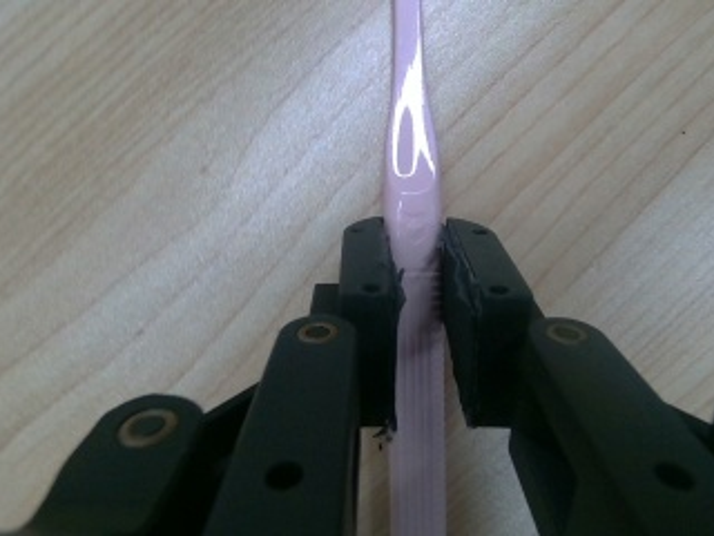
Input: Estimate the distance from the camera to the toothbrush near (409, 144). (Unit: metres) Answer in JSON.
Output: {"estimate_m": 0.108}
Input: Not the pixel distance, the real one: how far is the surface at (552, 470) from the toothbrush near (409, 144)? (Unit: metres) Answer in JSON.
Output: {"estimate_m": 0.071}
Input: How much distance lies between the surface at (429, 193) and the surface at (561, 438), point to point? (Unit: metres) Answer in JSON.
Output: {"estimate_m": 0.052}
